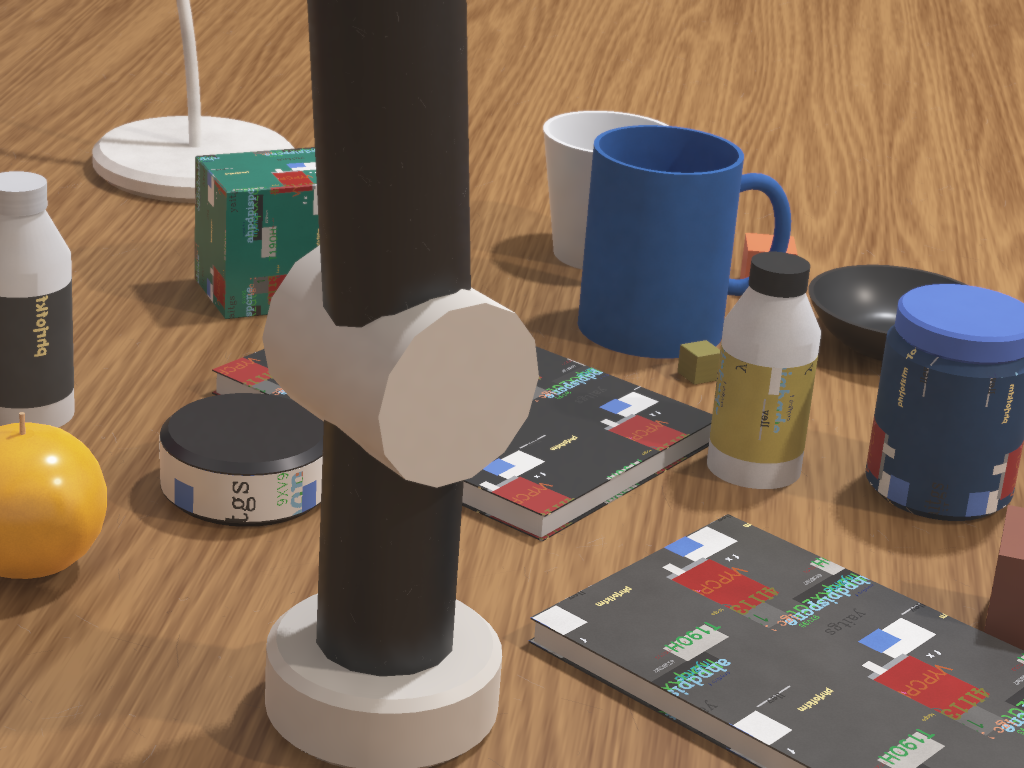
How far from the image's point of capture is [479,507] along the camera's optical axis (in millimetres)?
1045

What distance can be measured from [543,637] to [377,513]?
15.2 cm

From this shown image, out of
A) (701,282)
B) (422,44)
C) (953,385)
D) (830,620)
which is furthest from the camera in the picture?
(701,282)

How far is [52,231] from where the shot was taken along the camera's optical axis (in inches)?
41.89

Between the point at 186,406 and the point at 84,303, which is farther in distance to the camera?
the point at 84,303

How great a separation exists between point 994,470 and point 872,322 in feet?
0.818

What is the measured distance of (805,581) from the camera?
38.55 inches

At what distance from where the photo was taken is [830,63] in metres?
1.825

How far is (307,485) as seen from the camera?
1019mm

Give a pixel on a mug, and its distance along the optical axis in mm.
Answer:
[665, 238], 1199 mm

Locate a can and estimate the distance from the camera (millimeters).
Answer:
(242, 459), 1004 millimeters

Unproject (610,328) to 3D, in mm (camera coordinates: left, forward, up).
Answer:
(-58, 1232, 33)

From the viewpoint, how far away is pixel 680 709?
887 millimetres

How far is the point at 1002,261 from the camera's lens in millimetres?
1415

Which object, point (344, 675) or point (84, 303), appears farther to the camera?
point (84, 303)

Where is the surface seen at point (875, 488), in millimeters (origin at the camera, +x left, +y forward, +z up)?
(-188, 1084, -54)

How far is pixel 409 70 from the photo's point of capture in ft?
2.397

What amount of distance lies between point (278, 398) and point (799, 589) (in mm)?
283

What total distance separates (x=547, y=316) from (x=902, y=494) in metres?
0.290
